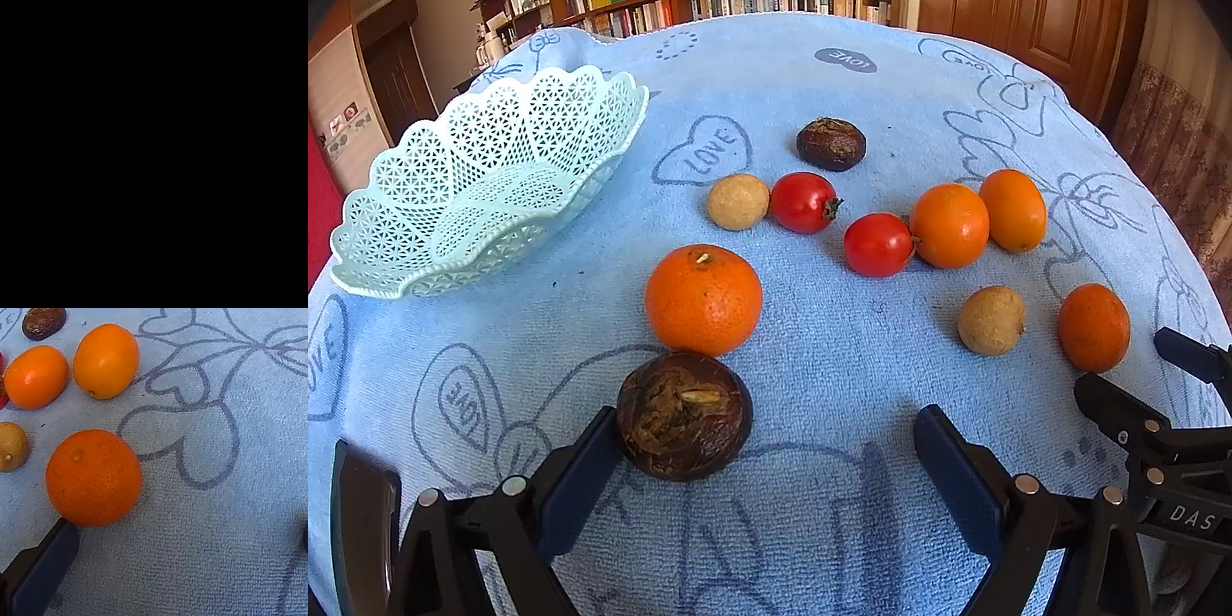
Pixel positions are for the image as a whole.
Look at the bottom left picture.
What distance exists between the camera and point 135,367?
14.8cm

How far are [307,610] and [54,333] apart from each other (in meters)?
0.250

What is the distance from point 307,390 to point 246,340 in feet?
0.186

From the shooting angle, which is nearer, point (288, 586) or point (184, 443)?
point (288, 586)

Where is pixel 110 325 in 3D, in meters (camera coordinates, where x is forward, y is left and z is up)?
(0.143, 0.026, 0.076)

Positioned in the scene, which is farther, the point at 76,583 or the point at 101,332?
the point at 101,332

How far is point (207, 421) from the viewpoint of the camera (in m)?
0.138

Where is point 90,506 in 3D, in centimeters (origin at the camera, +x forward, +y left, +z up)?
(10.0, 2.3, -1.6)

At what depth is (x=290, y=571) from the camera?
0.315ft

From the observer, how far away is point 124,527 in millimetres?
117

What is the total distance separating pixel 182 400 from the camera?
14.9 centimetres

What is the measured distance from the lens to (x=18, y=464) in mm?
134

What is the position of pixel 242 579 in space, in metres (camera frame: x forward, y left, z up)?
(0.098, -0.033, -0.047)

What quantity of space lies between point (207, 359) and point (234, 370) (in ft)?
0.062

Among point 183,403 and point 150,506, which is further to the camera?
point 183,403

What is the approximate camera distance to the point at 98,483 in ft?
0.324

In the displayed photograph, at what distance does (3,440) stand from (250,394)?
133 mm

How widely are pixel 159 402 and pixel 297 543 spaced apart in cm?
10.0

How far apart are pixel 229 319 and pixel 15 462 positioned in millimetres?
174

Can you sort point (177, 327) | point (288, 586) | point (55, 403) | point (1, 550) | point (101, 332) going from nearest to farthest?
point (288, 586) < point (1, 550) < point (101, 332) < point (55, 403) < point (177, 327)

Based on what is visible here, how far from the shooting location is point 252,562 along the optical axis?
0.332 ft

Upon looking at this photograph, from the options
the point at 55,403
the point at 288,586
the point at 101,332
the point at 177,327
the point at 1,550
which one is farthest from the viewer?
the point at 177,327

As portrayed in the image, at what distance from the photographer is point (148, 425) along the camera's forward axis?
143 mm
